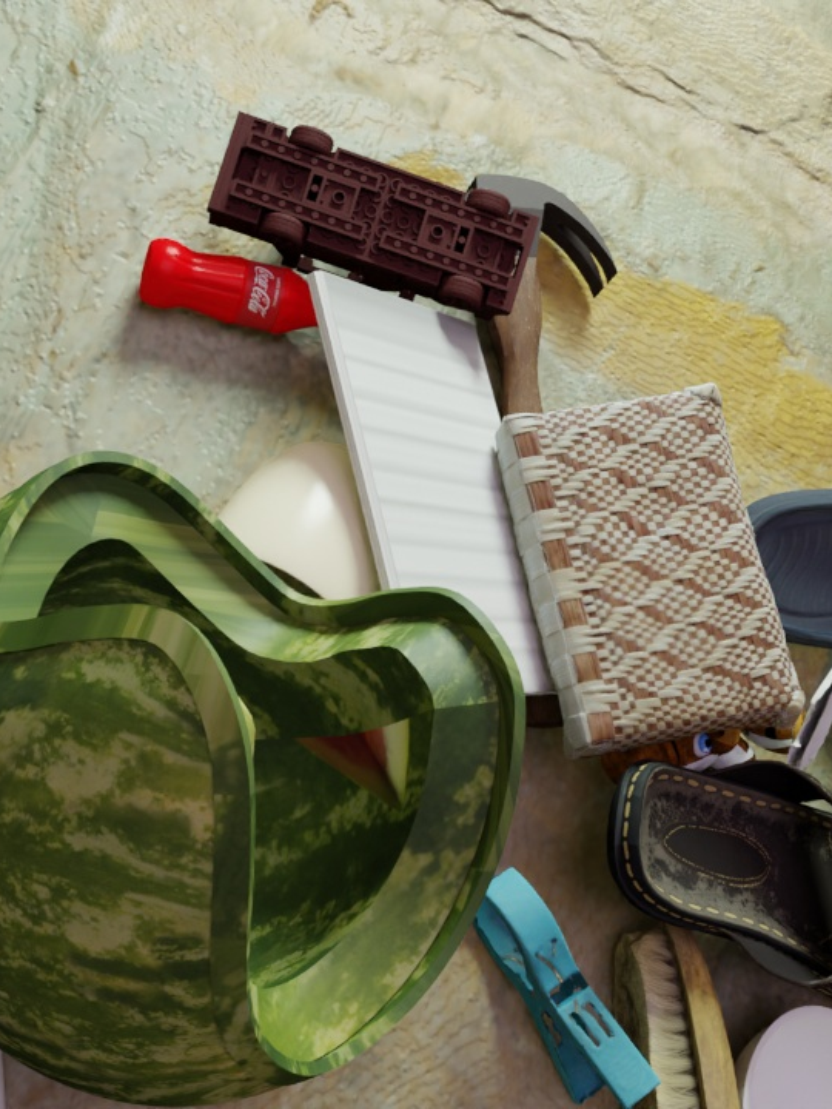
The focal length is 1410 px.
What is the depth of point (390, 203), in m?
0.739
